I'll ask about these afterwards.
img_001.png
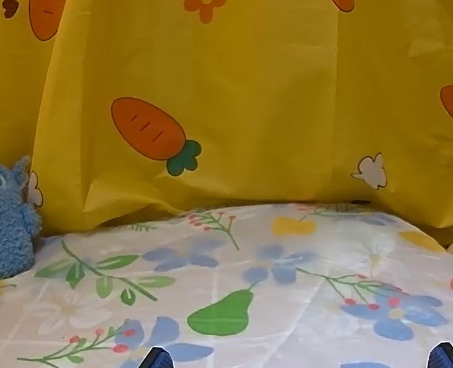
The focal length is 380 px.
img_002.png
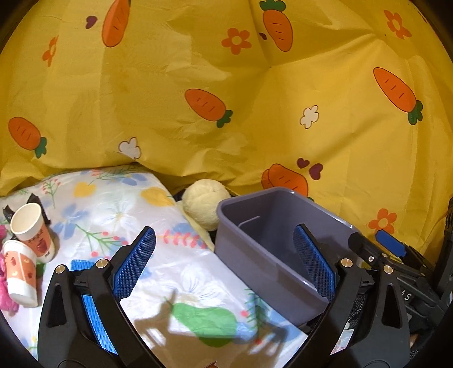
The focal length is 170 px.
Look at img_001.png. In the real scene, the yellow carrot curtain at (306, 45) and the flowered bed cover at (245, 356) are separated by 39.0 centimeters, point to point.
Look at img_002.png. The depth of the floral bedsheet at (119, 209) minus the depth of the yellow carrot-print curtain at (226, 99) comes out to -19.4 centimeters.
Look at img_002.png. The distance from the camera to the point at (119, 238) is 23.8 centimeters.
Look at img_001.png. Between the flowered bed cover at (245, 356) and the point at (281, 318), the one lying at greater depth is the point at (281, 318).
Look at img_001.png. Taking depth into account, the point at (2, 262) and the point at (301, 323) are 39.1 centimeters apart.
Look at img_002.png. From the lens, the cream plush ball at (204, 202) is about 42.1 centimeters away.
